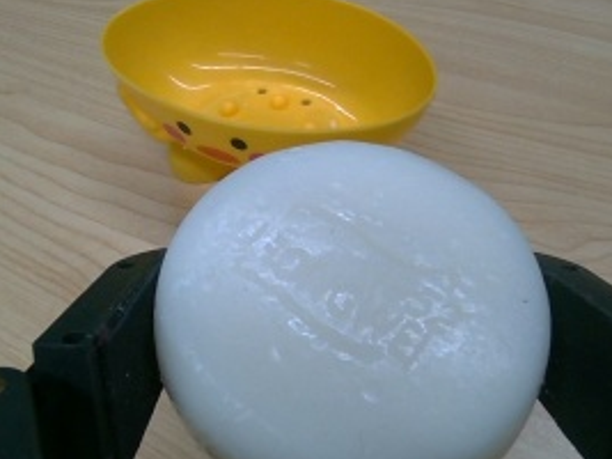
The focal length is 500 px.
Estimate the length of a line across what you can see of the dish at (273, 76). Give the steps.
True span ≈ 10.3 cm
Edge pixels: (125, 101), (414, 36)
Span in pixels = sqrt((414 - 125)^2 + (101 - 36)^2) = 296 px
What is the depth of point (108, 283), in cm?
8.2
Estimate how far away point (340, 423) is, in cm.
6.7
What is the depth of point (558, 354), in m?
0.08
